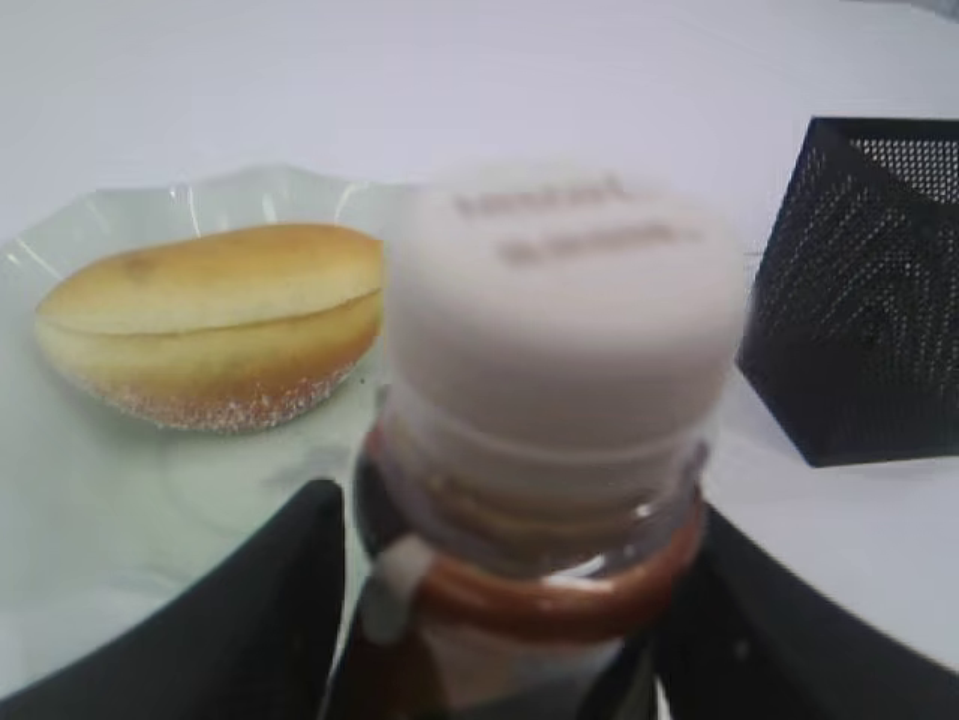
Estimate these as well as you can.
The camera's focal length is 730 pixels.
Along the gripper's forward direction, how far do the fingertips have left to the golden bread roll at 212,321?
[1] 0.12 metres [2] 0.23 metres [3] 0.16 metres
1

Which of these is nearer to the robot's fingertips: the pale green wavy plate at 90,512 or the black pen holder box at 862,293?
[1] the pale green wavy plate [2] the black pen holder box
1

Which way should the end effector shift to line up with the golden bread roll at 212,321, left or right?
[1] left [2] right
1

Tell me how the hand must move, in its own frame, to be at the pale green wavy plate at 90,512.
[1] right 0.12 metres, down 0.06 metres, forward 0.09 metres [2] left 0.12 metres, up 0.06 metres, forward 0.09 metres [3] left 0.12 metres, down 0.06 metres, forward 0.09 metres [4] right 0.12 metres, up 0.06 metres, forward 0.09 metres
3

